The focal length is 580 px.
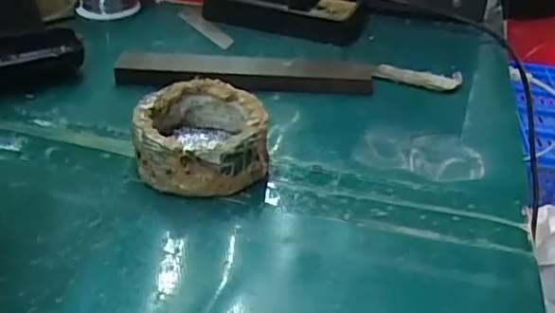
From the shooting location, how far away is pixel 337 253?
0.33 m

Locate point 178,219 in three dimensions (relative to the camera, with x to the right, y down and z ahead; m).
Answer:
(-0.060, 0.038, 0.347)

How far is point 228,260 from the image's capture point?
31.9 cm

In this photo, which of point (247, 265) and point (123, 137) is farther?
point (123, 137)

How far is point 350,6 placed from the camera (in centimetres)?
56.2

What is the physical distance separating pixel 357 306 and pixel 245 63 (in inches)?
9.51

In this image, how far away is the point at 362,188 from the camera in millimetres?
374

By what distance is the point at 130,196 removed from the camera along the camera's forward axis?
14.14 inches

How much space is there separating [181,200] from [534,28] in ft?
4.05

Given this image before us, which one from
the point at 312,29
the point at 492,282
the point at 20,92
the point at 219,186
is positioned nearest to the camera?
the point at 492,282

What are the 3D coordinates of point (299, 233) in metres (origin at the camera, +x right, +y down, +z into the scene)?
(0.013, 0.045, 0.339)

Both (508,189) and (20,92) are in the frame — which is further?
(20,92)

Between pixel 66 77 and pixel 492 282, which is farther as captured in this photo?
pixel 66 77

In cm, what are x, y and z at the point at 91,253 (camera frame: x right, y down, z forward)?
(-10.3, 5.4, 32.0)

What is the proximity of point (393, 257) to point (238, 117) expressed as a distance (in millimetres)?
150

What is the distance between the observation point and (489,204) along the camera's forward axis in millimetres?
364

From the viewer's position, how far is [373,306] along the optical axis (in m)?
0.30

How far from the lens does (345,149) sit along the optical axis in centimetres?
41.7

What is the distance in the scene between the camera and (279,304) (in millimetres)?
298

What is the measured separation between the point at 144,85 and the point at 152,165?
13.5 centimetres

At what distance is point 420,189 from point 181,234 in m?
0.16

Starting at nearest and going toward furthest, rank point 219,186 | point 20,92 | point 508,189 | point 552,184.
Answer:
point 219,186 → point 508,189 → point 20,92 → point 552,184

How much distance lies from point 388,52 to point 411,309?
0.32 m
